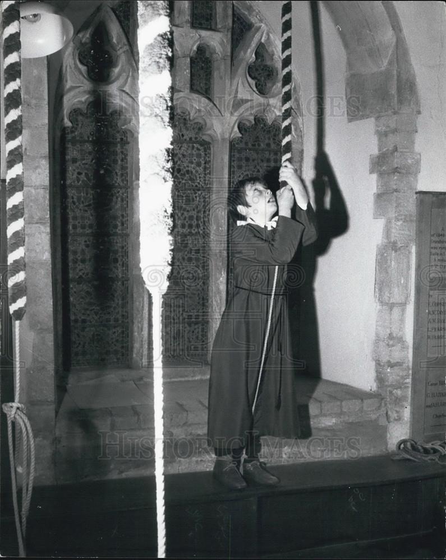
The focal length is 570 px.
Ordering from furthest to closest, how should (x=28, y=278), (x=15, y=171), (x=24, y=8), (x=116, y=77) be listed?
(x=116, y=77) > (x=28, y=278) > (x=24, y=8) > (x=15, y=171)

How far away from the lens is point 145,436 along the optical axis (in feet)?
11.2

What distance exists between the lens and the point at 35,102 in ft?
10.8

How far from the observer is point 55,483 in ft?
10.6

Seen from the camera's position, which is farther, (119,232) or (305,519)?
(119,232)

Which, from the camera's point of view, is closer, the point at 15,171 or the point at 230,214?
the point at 15,171

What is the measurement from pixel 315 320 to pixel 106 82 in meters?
2.38

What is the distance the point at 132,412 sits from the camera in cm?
347

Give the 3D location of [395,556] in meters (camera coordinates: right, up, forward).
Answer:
(0.88, -1.42, 2.93)

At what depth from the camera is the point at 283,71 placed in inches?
104

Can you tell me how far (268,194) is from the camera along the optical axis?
3.06 meters

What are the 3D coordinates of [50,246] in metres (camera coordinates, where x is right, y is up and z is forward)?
(-1.01, 0.20, 3.36)

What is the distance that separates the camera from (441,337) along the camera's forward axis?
3967 millimetres

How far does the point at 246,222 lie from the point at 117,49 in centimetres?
193

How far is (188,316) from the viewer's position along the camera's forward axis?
4496 mm

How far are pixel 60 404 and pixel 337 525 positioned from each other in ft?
5.95

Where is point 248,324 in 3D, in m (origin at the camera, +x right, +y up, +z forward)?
(0.14, -0.24, 3.10)

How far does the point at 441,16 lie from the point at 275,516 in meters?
3.31

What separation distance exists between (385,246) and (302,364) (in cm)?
125

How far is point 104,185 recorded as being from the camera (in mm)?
4258

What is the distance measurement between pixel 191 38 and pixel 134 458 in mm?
3013

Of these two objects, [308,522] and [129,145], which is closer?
[308,522]

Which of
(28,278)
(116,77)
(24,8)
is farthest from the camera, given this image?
(116,77)
